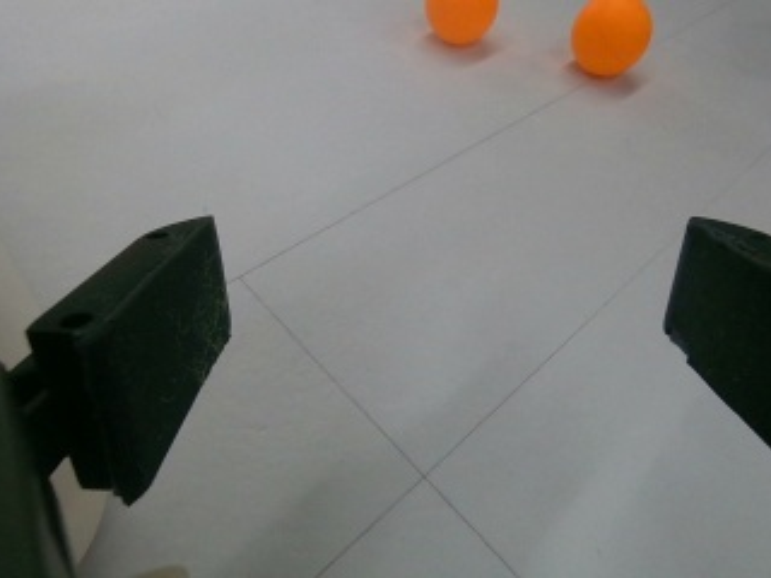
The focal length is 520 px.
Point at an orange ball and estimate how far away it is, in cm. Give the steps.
Location: (610, 34)
Edges: (572, 38), (649, 38)
Apparent size = 649 - 572 = 77 px
Physical size: about 3.7 cm
Distance = focal length * physical size / apparent size = 520 * 3.7 / 77 = 25.0 cm
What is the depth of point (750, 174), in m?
0.24
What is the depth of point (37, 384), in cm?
6.6
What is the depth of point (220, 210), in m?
0.20
